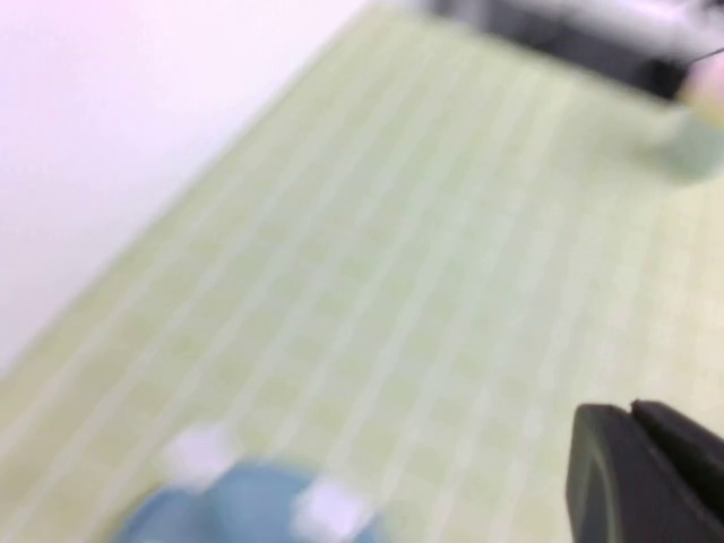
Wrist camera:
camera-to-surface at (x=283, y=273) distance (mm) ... 550
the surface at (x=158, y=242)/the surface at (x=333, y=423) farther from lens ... surface at (x=158, y=242)
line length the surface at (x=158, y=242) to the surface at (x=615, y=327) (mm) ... 375
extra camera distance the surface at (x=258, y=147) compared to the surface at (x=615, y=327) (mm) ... 90
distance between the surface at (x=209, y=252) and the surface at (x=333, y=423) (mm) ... 179
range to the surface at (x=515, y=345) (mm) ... 532
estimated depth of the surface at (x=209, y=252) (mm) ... 555
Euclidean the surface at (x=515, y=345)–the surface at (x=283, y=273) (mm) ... 191
